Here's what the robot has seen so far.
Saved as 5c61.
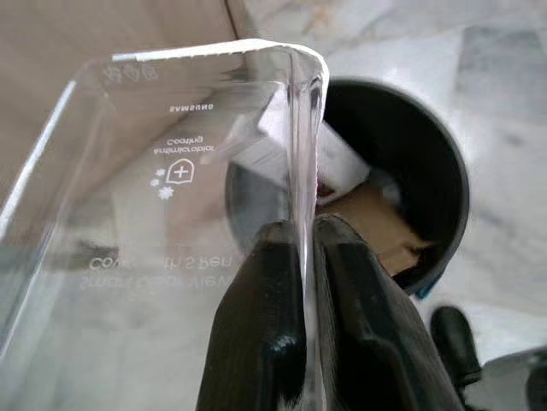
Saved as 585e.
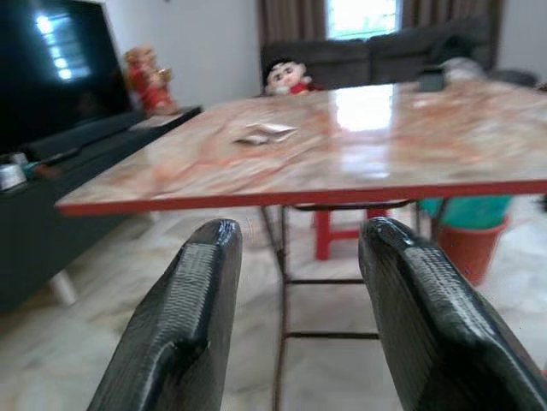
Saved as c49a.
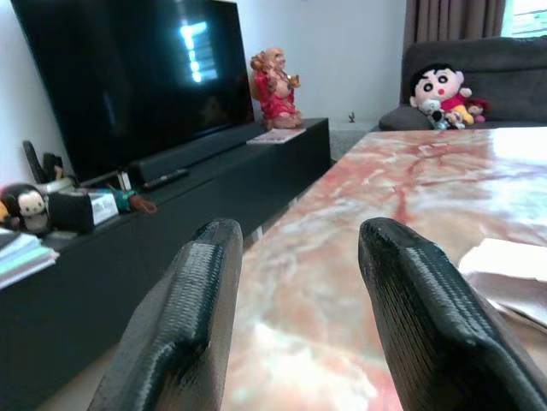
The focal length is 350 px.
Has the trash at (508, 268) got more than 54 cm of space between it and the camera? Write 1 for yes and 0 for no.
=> 0
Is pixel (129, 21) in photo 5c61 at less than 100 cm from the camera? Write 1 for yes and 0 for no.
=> 1
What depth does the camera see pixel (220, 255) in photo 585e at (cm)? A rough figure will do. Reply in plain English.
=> Pixel (220, 255) in photo 585e appears at a camera distance of 7 cm.
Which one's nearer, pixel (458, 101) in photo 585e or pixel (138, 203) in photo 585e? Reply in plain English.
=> Checking pixel (458, 101) in photo 585e against pixel (138, 203) in photo 585e, the one with less depth is pixel (138, 203) in photo 585e.
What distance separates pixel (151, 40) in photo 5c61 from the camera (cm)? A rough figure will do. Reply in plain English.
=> The depth of pixel (151, 40) in photo 5c61 is 50 cm.
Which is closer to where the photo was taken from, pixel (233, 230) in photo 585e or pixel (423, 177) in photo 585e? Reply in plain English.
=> Of pixel (233, 230) in photo 585e and pixel (423, 177) in photo 585e, nearest the camera position is pixel (233, 230) in photo 585e.
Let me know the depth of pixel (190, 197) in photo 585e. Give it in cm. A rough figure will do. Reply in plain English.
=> Pixel (190, 197) in photo 585e is at a depth of 45 cm.
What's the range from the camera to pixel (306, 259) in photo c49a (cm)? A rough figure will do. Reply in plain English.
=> Pixel (306, 259) in photo c49a lies at roughly 36 cm from the camera.
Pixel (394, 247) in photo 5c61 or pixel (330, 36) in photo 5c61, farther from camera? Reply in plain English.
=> Of pixel (394, 247) in photo 5c61 and pixel (330, 36) in photo 5c61, the camera is farther from pixel (330, 36) in photo 5c61.
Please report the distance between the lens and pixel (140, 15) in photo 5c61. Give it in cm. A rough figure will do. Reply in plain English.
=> Along the camera's viewing axis, pixel (140, 15) in photo 5c61 is 45 cm out.
